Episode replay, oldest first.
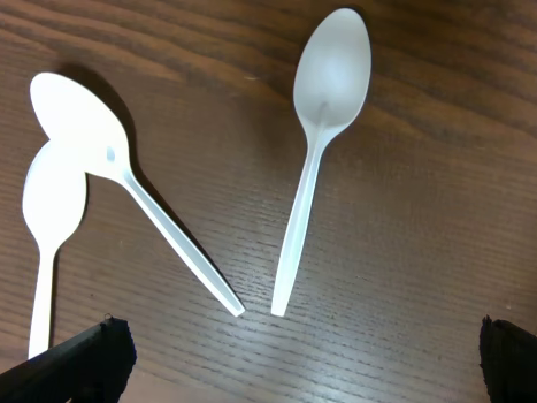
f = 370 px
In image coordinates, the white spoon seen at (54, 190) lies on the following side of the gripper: left.
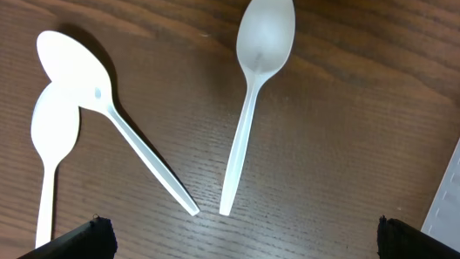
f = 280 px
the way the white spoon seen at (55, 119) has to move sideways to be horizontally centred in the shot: right.
